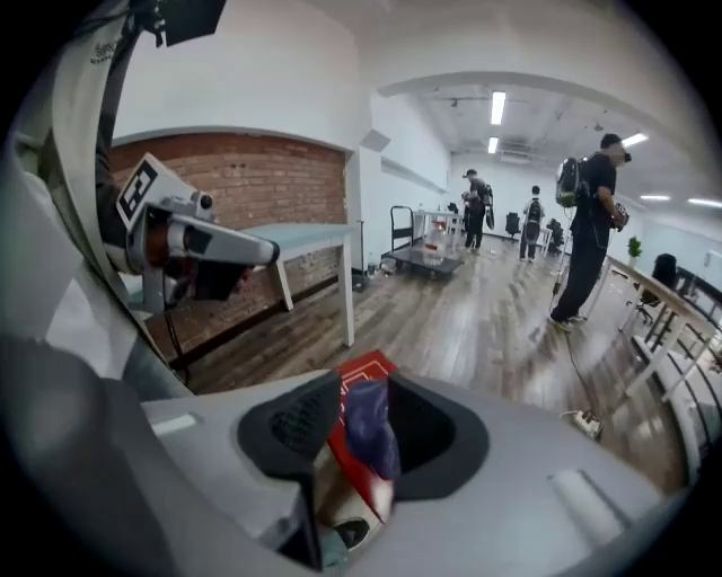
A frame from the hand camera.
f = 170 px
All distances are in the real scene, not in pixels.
Input: Can you measure the spot at (342, 281) to the spot at (216, 193)?
Output: 1.02 m
Input: camera to the spot at (343, 149) distance pls
Output: 1.45 m
Input: Next: the spot at (368, 275) or the spot at (216, 193), which is closer to the camera?
Output: the spot at (216, 193)
